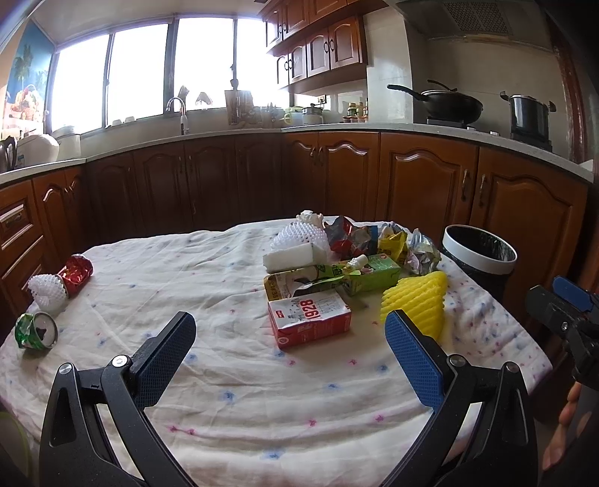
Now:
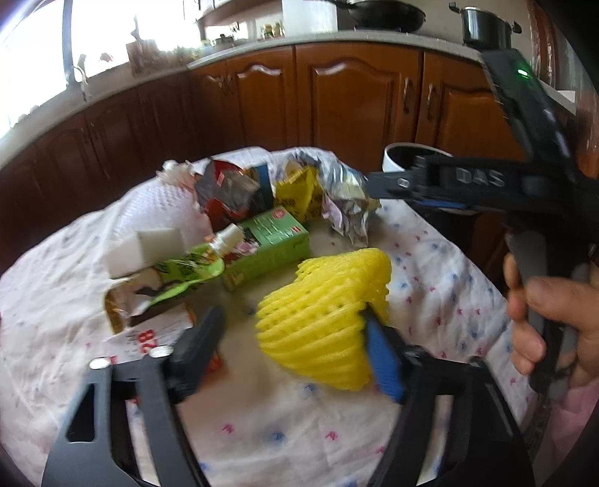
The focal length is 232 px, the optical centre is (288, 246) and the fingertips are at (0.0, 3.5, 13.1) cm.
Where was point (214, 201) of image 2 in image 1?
[346, 241]
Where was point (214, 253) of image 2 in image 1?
[350, 267]
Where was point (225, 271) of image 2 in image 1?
[358, 277]
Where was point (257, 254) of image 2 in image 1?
[373, 274]
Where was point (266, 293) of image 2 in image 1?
[373, 299]
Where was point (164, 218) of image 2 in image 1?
[315, 243]
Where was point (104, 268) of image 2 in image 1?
[245, 267]
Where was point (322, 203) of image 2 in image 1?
[407, 255]
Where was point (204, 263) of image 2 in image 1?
[346, 271]
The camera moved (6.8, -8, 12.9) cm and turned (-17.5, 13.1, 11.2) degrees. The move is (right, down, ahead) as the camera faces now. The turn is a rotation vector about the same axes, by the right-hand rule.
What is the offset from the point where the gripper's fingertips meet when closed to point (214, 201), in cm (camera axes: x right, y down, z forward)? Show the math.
Same point in image 1: (346, 241)
Lens distortion: too large to triangulate
Depth by eye ≈ 20.6 cm
Right of the camera ≈ -6.9 cm
Down from the camera ≈ -4.1 cm
From the fingertips = (right, down, depth) − fingertips = (-6.9, -4.1, 20.6) − (0.0, 3.5, 13.1) = (-6.9, -7.6, 7.5) cm
Is that point where the fingertips would close? no
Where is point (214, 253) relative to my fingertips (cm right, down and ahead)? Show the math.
Same point in image 1: (350, 267)
Lens distortion: too large to triangulate
Depth by eye ≈ 17.5 cm
Right of the camera ≈ -5.8 cm
Down from the camera ≈ 0.6 cm
From the fingertips = (right, down, depth) − fingertips = (-5.8, 0.6, 17.5) − (0.0, 3.5, 13.1) = (-5.8, -2.9, 4.4) cm
Is that point where the fingertips would close? no
